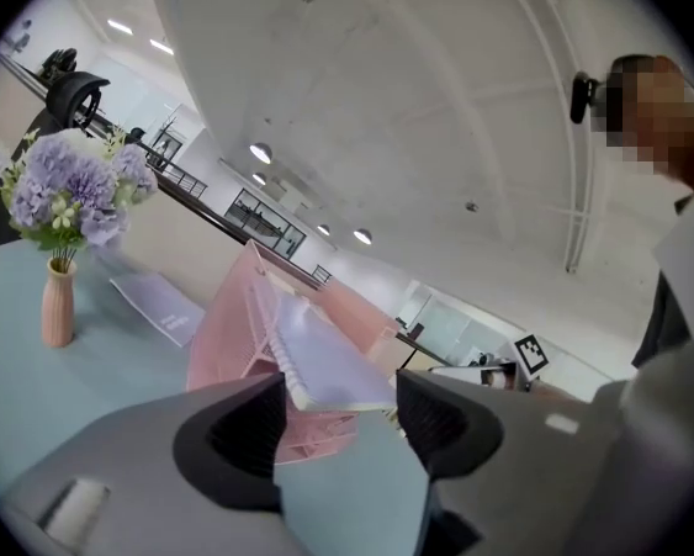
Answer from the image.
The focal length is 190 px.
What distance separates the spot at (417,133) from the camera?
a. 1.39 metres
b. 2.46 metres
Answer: b. 2.46 metres
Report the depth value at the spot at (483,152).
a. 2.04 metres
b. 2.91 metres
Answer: a. 2.04 metres
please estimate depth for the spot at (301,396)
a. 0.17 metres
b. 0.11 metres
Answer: b. 0.11 metres
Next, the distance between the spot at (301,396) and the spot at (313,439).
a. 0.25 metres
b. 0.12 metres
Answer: a. 0.25 metres
